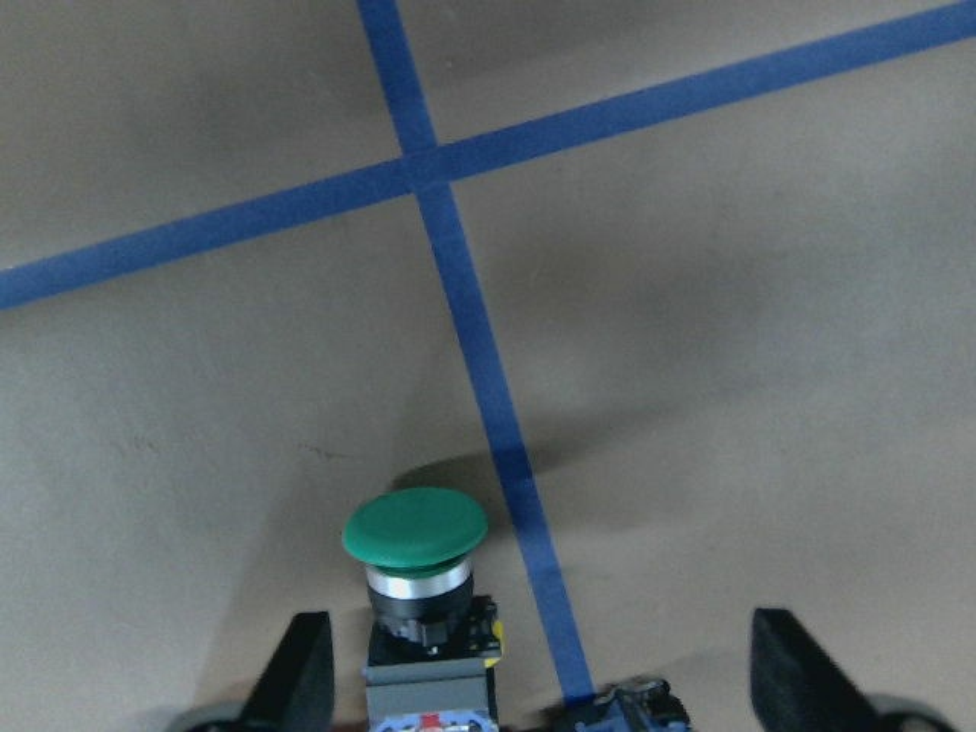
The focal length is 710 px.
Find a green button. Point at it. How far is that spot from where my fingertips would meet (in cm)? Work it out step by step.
Where the fingertips would meet: at (546, 622), depth ≈ 16.0 cm
Green button: at (412, 532), depth ≈ 18.5 cm
Forward = object depth - fingertip depth = 18.5 - 16.0 = 2.5 cm
Right of the fingertips ≈ -3.3 cm
Down from the fingertips ≈ -1.4 cm
Straight-line distance = √(forward² + right² + down²) = √(2.5² + (-3.3)² + (-1.4)²) = 4.4 cm
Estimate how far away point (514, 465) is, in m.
0.210
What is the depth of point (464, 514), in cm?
19.1
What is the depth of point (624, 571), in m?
0.217
